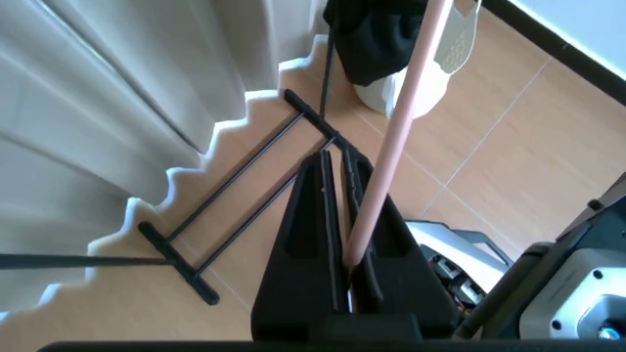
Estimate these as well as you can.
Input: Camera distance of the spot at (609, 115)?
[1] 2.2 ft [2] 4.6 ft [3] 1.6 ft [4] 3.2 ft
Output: [2] 4.6 ft
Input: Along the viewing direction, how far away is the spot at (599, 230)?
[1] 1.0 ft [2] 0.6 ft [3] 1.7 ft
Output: [1] 1.0 ft
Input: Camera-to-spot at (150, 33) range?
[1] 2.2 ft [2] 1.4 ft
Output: [1] 2.2 ft
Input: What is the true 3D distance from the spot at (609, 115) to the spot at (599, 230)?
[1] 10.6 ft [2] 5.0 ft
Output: [2] 5.0 ft
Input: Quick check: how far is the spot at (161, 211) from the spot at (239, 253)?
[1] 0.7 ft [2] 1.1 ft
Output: [2] 1.1 ft
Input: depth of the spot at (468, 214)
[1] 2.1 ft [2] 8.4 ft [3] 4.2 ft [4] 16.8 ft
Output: [3] 4.2 ft
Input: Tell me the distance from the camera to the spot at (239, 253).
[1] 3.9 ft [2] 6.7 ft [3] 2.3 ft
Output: [1] 3.9 ft
